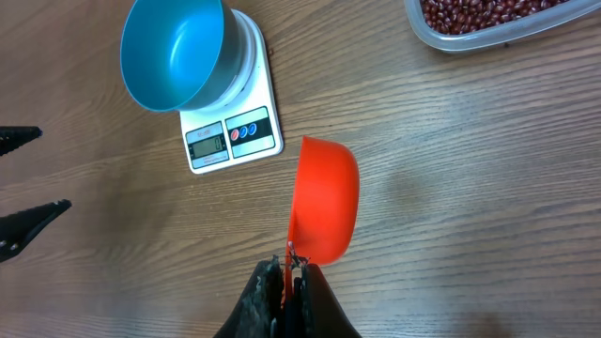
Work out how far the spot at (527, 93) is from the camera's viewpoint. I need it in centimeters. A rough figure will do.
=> Its depth is about 29 centimeters.
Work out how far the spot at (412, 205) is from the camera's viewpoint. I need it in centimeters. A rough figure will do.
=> Its depth is about 33 centimeters.
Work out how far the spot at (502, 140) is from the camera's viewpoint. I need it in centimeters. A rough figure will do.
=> Its depth is about 30 centimeters.
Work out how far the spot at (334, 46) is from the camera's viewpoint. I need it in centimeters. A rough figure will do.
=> Its depth is about 38 centimeters.
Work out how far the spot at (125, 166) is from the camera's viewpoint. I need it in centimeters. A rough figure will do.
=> Its depth is about 53 centimeters.
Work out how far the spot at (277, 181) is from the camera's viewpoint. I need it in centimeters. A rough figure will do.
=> Its depth is about 40 centimeters.
